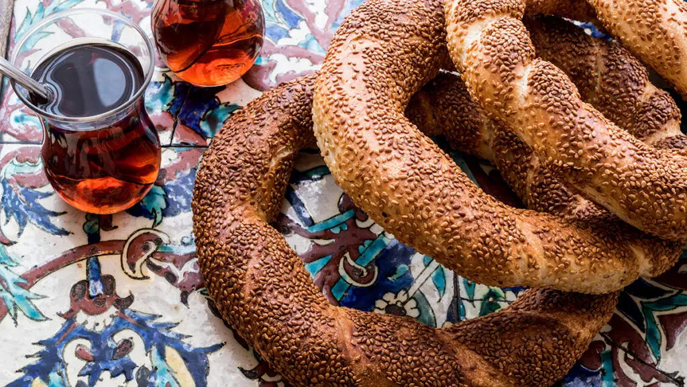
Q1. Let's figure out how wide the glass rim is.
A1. 57mm

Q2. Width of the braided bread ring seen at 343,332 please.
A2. 168mm

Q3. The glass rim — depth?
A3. 450mm

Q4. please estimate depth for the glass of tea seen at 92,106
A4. 459mm

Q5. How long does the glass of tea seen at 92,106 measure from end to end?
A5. 87mm

